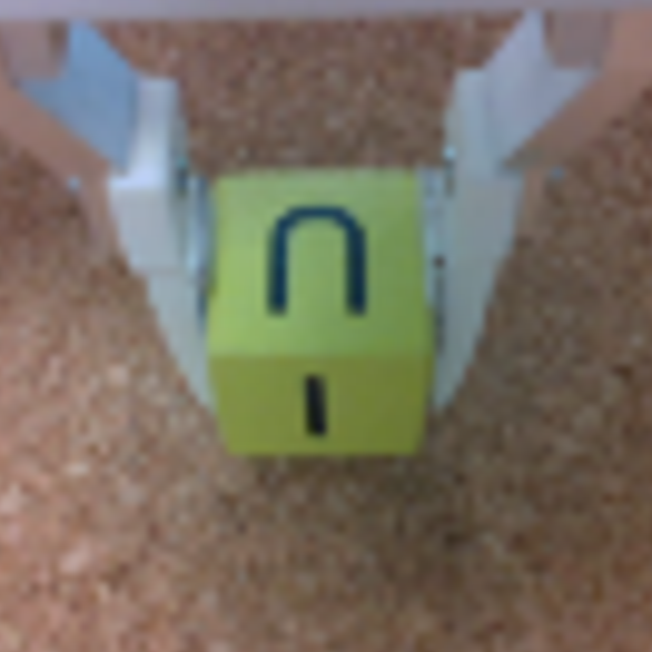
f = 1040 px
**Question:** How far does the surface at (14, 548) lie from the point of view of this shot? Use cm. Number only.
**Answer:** 18.9

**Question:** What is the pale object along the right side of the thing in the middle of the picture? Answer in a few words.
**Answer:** A gripper finger

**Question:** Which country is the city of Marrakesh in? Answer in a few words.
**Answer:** Morocco

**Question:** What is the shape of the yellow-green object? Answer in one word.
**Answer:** Cube

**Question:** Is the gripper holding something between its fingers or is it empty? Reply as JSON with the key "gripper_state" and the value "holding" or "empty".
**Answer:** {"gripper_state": "holding"}

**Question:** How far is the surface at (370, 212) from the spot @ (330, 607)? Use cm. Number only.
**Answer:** 7.0

